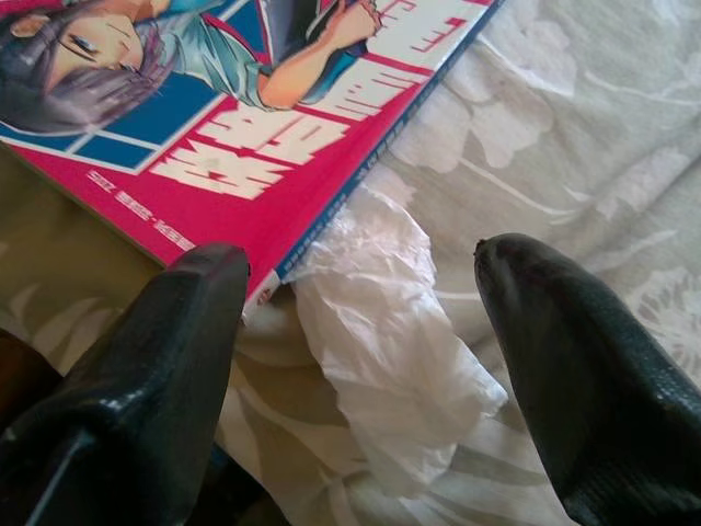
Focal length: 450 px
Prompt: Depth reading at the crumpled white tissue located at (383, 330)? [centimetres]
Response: 12.2 cm

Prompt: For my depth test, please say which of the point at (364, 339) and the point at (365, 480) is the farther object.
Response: the point at (365, 480)

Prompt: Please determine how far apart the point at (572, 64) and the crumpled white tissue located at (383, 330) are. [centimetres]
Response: 14.5 cm

